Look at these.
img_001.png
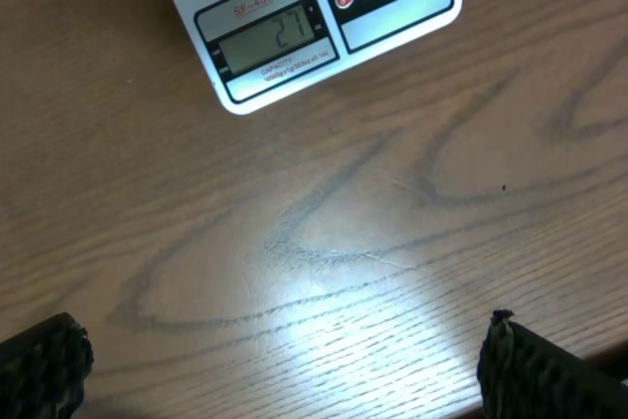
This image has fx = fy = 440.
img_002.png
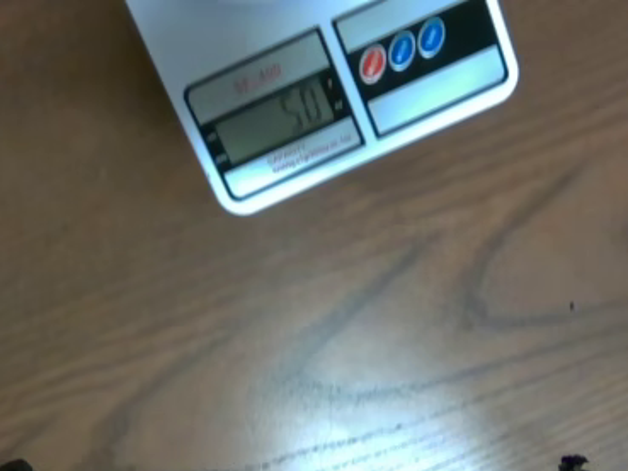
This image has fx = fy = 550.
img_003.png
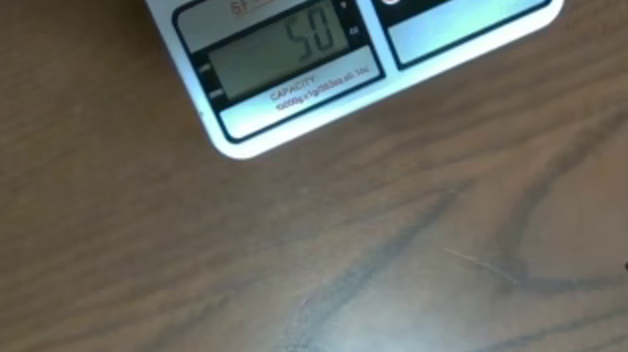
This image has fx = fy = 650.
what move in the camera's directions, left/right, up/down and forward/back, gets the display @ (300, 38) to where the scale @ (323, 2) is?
0.3 in to the right; 0.5 in up; 0.1 in back
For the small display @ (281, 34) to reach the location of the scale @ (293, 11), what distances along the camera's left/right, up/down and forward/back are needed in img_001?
0.3 in to the right; 0.5 in up; 0.1 in back
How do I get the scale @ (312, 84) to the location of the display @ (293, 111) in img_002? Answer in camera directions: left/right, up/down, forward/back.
0.3 in to the left; 0.5 in down; 0.1 in forward
